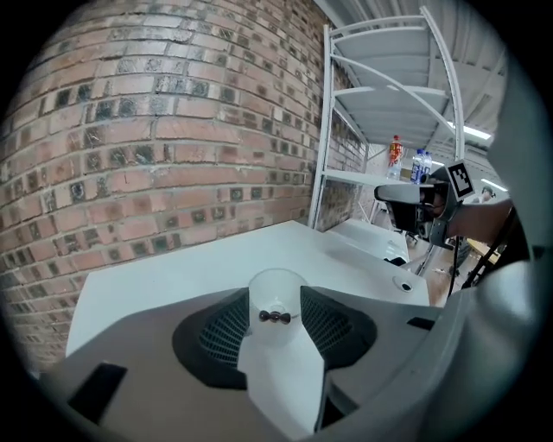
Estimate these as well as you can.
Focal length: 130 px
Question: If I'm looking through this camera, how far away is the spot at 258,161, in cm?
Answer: 43.6 centimeters

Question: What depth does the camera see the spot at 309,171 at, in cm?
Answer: 64.9 centimeters

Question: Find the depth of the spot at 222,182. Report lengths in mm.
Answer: 376 millimeters

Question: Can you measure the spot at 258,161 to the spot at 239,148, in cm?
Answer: 8.4 centimeters

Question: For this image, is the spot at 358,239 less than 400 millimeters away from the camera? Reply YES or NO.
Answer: NO

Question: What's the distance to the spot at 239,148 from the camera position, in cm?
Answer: 37.4 centimeters

